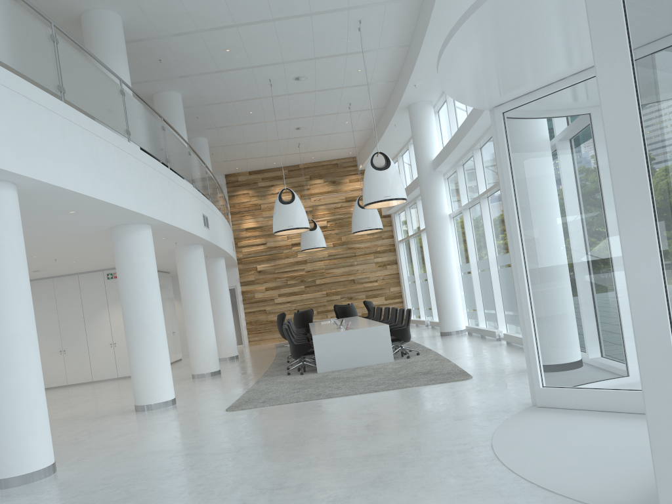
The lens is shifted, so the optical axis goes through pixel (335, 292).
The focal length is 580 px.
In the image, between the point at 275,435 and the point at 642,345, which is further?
the point at 275,435

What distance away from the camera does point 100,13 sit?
9638 mm

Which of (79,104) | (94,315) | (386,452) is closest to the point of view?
(386,452)

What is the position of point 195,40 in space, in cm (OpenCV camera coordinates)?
(-271, -486, 1122)

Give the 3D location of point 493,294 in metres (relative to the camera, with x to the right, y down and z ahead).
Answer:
(3.48, 0.04, 12.88)

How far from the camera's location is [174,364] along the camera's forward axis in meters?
18.7

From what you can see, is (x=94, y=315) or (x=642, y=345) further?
(x=94, y=315)

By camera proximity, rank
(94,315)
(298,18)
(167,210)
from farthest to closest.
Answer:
(94,315), (298,18), (167,210)

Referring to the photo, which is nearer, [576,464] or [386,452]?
[576,464]

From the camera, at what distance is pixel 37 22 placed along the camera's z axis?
6717 millimetres

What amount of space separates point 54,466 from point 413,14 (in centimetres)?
1007

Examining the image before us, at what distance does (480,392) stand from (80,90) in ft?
21.0

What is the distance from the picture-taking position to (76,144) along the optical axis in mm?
7116

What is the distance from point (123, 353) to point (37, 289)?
2.99 metres

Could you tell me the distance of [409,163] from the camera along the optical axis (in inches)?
785

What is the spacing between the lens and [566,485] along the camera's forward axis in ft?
12.3

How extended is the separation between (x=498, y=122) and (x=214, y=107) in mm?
10653

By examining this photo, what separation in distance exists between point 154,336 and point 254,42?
246 inches

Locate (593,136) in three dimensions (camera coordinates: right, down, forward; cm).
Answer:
(234, -142, 528)

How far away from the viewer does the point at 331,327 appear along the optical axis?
13.2 meters

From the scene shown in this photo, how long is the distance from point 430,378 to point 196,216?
6.41 m

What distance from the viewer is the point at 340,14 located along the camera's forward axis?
434 inches

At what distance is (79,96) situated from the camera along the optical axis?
294 inches
